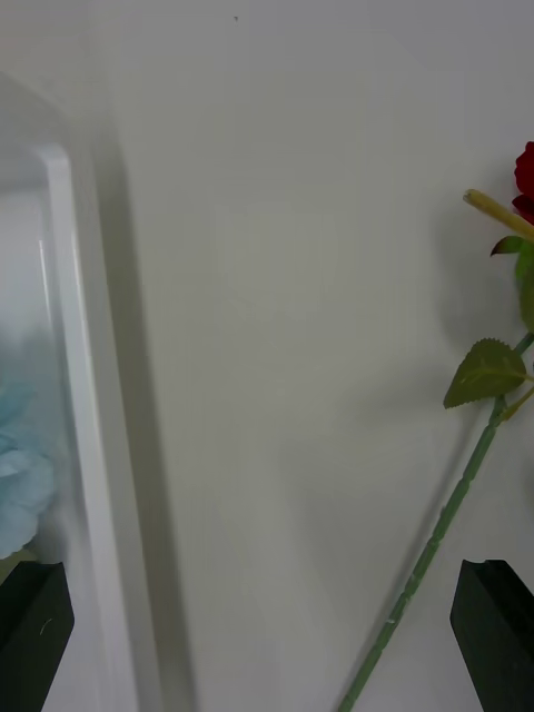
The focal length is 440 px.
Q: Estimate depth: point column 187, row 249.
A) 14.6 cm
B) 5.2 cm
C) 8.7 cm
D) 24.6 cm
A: D)
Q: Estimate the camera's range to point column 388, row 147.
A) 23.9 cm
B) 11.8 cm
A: A)
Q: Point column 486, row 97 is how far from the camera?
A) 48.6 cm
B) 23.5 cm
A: B)
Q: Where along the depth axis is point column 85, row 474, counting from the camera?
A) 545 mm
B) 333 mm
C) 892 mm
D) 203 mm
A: D)
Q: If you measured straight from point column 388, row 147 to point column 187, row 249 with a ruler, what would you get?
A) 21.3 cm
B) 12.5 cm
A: B)
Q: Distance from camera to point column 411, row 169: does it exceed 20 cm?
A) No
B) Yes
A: B)
